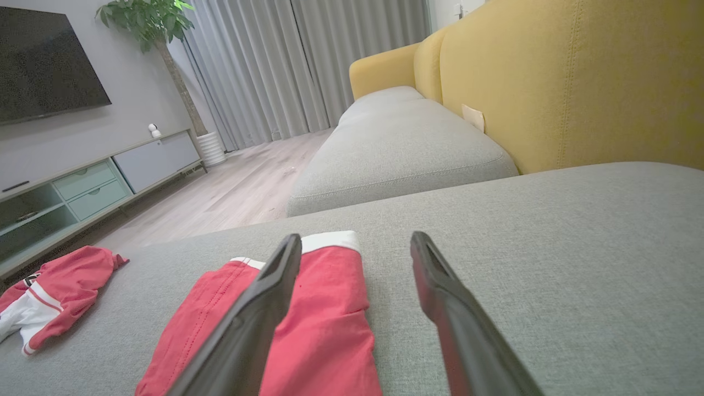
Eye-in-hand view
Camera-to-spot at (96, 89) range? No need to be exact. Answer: ~219 cm
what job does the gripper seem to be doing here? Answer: folding or picking up clothes
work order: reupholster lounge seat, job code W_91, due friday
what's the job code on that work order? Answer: W_91
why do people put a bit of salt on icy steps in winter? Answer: salt lowers the freezing point of water, so the ice melts and the steps get less slippery.
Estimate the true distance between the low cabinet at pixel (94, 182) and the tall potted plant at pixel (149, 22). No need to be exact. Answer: ~186 cm
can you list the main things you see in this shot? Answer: there's a grey and yellow sofa, some red and white clothing, a tv, a low cabinet, a potted plant, grey curtains and a gripper.
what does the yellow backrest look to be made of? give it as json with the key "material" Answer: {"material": "fabric"}
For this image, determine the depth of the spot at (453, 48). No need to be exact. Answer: ~108 cm
